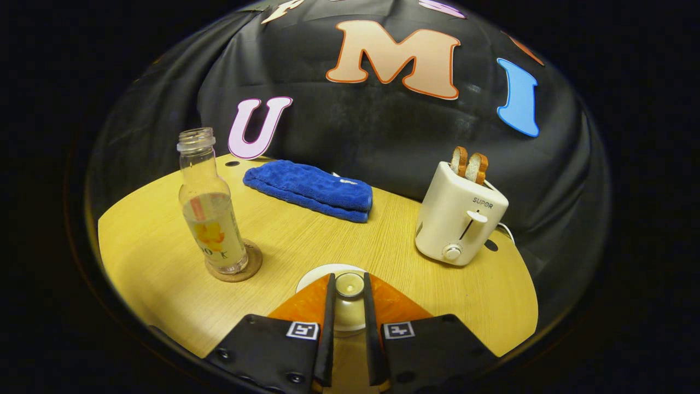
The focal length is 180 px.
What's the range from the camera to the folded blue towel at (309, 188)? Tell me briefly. Roughly 38.6 cm from the viewpoint.
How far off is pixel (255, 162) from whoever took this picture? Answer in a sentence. Its depth is about 55.8 cm.
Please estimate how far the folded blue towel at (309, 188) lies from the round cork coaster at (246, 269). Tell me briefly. Close to 24.4 cm.
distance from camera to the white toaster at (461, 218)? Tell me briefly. Depth: 22.7 cm.
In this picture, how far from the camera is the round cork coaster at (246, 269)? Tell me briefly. Roughly 19.1 cm.
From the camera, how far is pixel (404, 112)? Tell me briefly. Estimated at 40.4 cm.
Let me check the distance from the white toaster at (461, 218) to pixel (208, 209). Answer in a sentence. My estimate is 31.9 cm.
